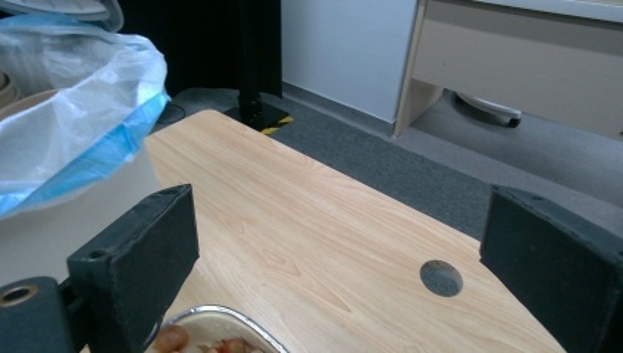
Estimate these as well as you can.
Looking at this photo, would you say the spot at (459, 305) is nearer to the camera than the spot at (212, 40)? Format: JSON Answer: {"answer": true}
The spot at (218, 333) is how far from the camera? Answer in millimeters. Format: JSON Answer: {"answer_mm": 216}
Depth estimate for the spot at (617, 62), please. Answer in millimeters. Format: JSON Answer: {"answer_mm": 998}
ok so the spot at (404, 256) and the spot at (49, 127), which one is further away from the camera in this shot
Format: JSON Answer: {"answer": "spot at (404, 256)"}
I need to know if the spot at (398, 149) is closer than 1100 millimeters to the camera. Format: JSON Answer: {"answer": false}
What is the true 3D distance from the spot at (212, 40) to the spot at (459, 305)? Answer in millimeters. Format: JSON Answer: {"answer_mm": 1619}
